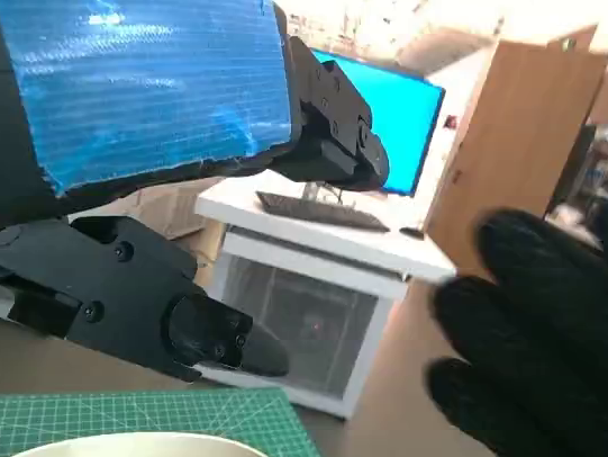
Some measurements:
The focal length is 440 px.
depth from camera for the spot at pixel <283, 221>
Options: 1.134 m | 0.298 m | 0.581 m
1.134 m

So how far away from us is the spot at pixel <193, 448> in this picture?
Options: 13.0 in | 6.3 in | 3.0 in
13.0 in

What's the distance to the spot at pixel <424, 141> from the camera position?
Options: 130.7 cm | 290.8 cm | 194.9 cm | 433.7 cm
130.7 cm

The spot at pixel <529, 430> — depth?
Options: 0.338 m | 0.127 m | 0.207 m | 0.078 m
0.127 m

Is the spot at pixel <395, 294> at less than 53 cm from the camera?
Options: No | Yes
No

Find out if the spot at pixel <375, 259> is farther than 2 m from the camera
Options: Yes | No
No

